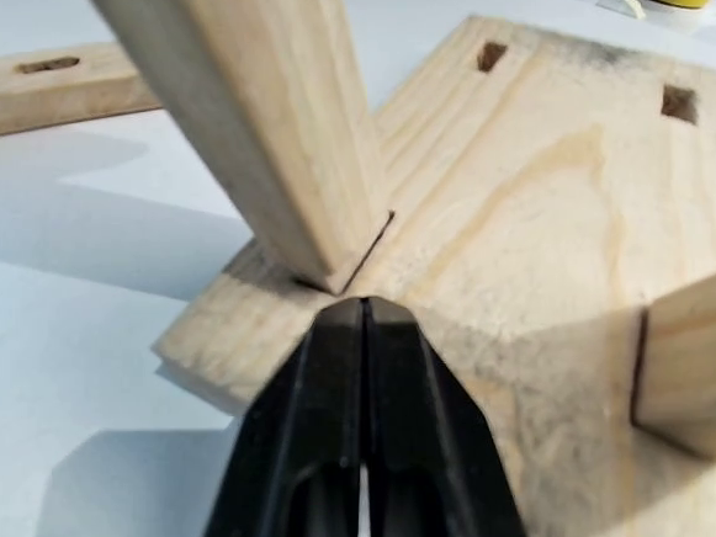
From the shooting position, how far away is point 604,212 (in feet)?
0.412

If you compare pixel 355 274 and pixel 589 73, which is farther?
pixel 589 73

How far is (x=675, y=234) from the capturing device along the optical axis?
0.121 metres

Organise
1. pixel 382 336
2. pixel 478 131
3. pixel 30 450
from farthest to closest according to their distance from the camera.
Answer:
pixel 478 131 > pixel 30 450 > pixel 382 336

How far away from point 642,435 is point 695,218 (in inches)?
3.26

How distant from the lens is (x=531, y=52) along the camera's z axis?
0.601ft

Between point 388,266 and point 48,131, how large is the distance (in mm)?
195

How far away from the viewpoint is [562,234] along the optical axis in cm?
12.0

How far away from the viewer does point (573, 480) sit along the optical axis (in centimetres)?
7.9

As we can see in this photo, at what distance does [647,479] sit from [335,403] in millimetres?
73

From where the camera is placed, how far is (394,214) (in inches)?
4.81

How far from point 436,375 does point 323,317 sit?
1.03 inches

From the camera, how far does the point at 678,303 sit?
0.307 feet

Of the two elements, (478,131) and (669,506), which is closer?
(669,506)

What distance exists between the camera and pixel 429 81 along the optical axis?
168mm

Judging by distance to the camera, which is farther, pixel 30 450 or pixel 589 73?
pixel 589 73

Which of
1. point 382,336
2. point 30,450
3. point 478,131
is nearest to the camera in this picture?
point 382,336

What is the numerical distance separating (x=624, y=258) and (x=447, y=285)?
0.055 metres

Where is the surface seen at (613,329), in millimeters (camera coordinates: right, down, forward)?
(68, 16, 100)

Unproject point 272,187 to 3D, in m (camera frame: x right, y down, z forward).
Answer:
(-0.017, -0.016, 0.077)

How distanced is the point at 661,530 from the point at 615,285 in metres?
0.061

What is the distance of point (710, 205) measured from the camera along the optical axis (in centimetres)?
13.1

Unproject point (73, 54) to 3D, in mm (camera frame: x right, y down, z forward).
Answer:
(-146, -109, 197)
